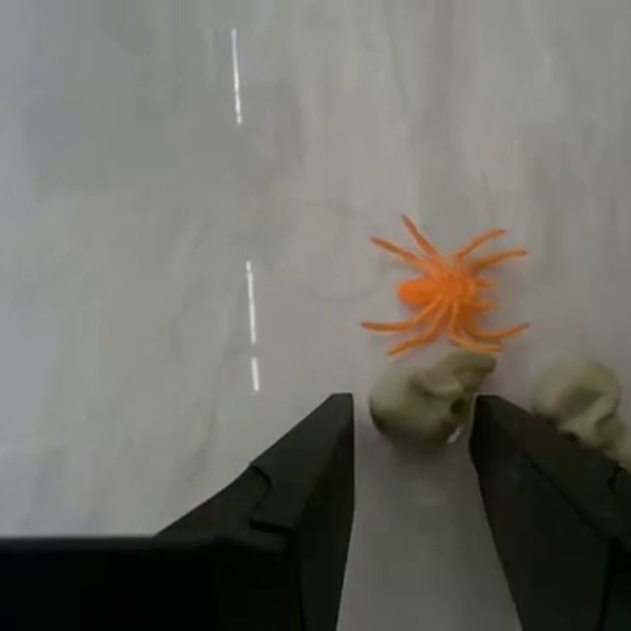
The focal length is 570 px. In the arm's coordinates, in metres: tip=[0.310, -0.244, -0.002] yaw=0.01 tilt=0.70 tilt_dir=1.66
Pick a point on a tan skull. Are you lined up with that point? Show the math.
Tan skull: at (425, 393)
Where the gripper would land if lowered vertically: (418, 419)
Error right in the picture ≈ 0.001 m
Error up in the picture ≈ 0.005 m
Picture right, in the arm's axes = (cos(yaw), sin(yaw)) = (cos(0.01), sin(0.01)) = (1.000, 0.010)
Picture up, in the arm's axes = (-sin(yaw), cos(yaw)) = (-0.010, 1.000)
Move = error right × picture right + error up × picture up = 0.001 × (1.000, 0.010) + 0.005 × (-0.010, 1.000) = (0.001, 0.005) m
Goal = tip + move = (0.310, -0.244) + (0.001, 0.005) = (0.311, -0.239) m
Distance to move = √(0.001² + 0.005²) = 0.005 m
Lined up (within 0.02 m)? 0.005 < 0.02, so yes
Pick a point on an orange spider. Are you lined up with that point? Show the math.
Orange spider: at (440, 293)
Where the gripper would land if lowered vertically: (418, 419)
Error right in the picture ≈ 0.005 m
Error up in the picture ≈ 0.026 m
Picture right, in the arm's axes = (cos(yaw), sin(yaw)) = (cos(0.01), sin(0.01)) = (1.000, 0.010)
Picture up, in the arm's axes = (-sin(yaw), cos(yaw)) = (-0.010, 1.000)
Move = error right × picture right + error up × picture up = 0.005 × (1.000, 0.010) + 0.026 × (-0.010, 1.000) = (0.005, 0.026) m
Goal = tip + move = (0.310, -0.244) + (0.005, 0.026) = (0.315, -0.218) m
Distance to move = √(0.005² + 0.026²) = 0.026 m
Lined up (within 0.02 m)? 0.026 ≥ 0.02, so no
